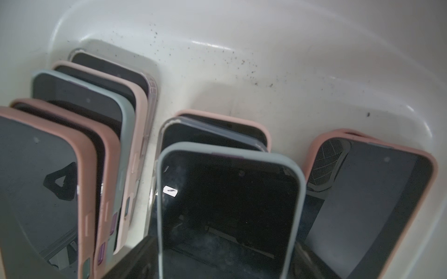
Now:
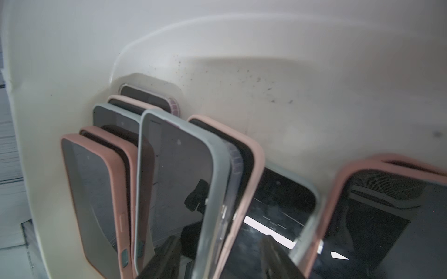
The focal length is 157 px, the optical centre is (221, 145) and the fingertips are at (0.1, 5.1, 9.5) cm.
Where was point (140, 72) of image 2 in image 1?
[98, 38]
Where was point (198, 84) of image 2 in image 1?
[178, 61]
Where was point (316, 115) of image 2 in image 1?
[291, 98]
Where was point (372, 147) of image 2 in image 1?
[329, 124]
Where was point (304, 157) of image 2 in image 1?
[282, 135]
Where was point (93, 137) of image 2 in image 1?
[41, 114]
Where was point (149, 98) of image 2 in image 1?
[118, 71]
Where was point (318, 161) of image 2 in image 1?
[293, 137]
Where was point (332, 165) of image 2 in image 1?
[303, 140]
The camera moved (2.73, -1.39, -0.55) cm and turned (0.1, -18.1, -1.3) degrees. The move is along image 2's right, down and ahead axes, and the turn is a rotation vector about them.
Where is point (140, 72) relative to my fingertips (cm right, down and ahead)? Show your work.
In image 1: (98, 38)
Lens distortion: small
Without the rotation = (98, 38) rotated by (-0.1, 18.1, 1.3) degrees = (166, 54)
Parallax in x = 166 - 140 = 26 px
Pixels from centre = 166 - 221 = -55 px
Depth = (focal length * move right - pixels from centre * move ahead) / parallax = (157 * 2.73 - (-55) * (-0.55)) / 26 = (428.61 - 30.25) / 26 = 398.36 / 26 = 15.3 cm
Right of the camera ≈ -7.9 cm
Down from the camera ≈ -6.7 cm
From the fingertips = (right, down, depth) - fingertips = (-7.9, -6.7, 15.3) - (0.1, 5.1, 9.5) = (-8.0, -11.8, 5.8) cm
Would closing now pinch that exact spot? no
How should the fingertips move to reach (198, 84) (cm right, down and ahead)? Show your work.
In image 1: (178, 61)
Lens distortion: small
Without the rotation = (178, 61) rotated by (-0.1, 18.1, 1.3) degrees = (230, 64)
Parallax in x = 230 - 198 = 32 px
Pixels from centre = 230 - 221 = 9 px
Depth = (focal length * move right - pixels from centre * move ahead) / parallax = (157 * 2.73 - 9 * (-0.55)) / 32 = (428.61 - (-4.95)) / 32 = 433.56 / 32 = 13.5 cm
Right of the camera ≈ -2.0 cm
Down from the camera ≈ -4.9 cm
From the fingertips = (right, down, depth) - fingertips = (-2.0, -4.9, 13.5) - (0.1, 5.1, 9.5) = (-2.1, -10.0, 4.0) cm
Would closing now pinch that exact spot? no
